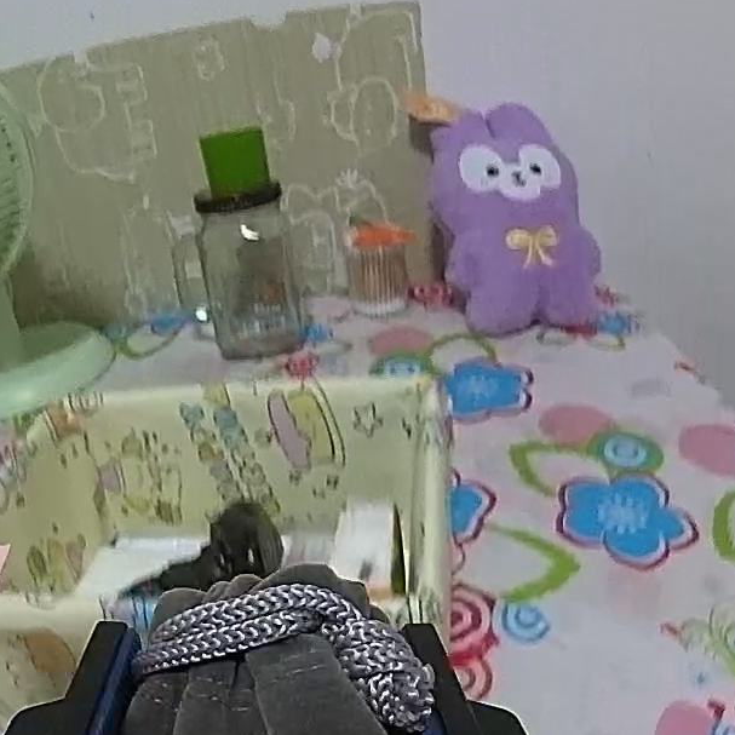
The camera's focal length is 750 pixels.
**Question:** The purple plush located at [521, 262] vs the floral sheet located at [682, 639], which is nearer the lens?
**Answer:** the floral sheet

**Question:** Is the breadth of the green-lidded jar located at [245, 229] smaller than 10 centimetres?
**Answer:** yes

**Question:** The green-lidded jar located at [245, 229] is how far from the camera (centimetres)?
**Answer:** 57.1 centimetres

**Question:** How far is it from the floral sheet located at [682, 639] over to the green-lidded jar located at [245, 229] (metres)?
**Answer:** 0.434 metres

